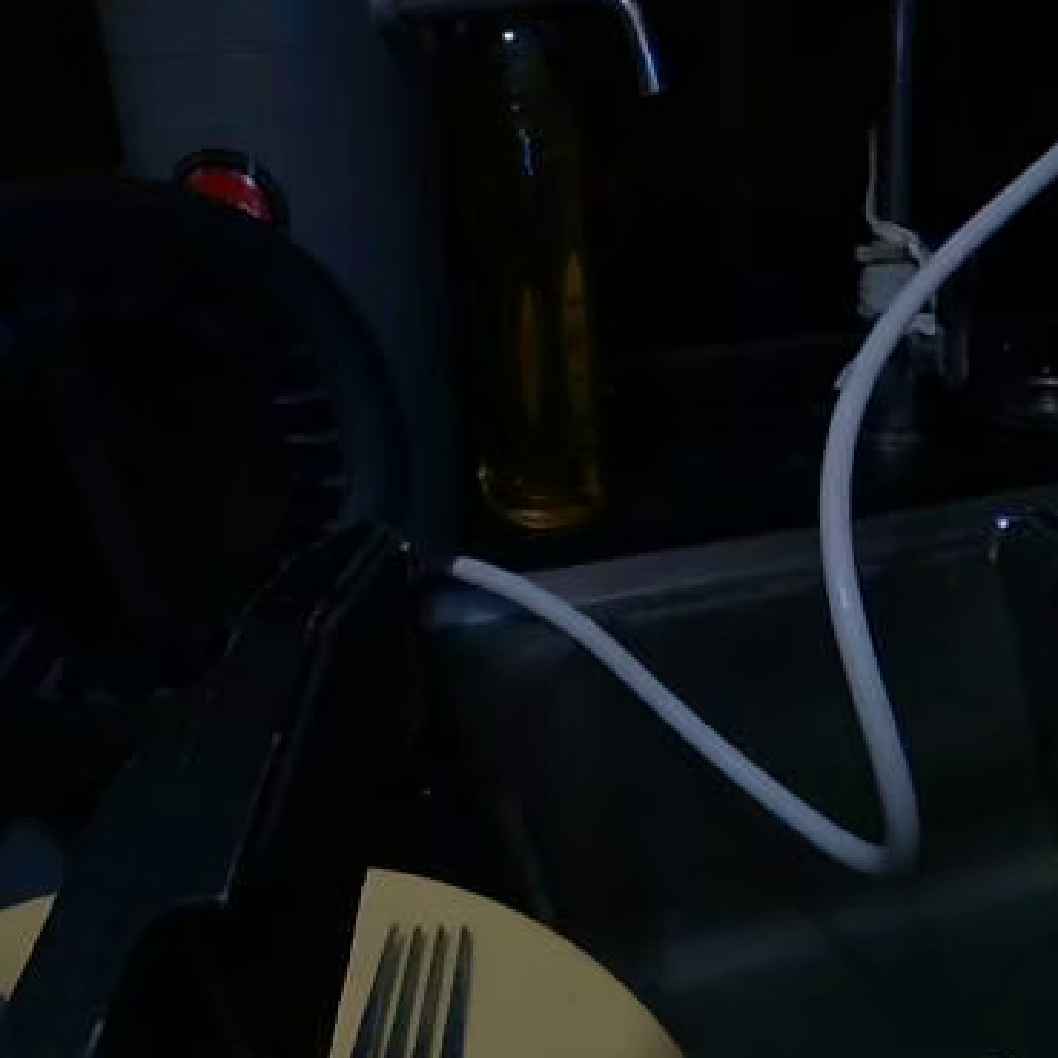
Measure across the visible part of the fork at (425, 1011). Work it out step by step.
Actual size ≈ 2.2 cm
Opposite edges: (364, 1005), (467, 1015)
Size in pixels = √((467 − 364)² + (1015 − 1005)²) = 103 px
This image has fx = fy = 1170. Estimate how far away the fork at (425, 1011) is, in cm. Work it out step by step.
Distance = focal length × actual size / size in pixels = 1170 × 2.2 / 103 = 25.0 cm
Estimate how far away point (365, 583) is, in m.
0.092
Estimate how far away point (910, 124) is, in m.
0.566
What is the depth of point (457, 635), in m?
0.487
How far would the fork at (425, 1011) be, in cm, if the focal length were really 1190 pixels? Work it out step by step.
Distance = focal length × actual size / size in pixels = 1190 × 2.2 / 103 = 25.4 cm
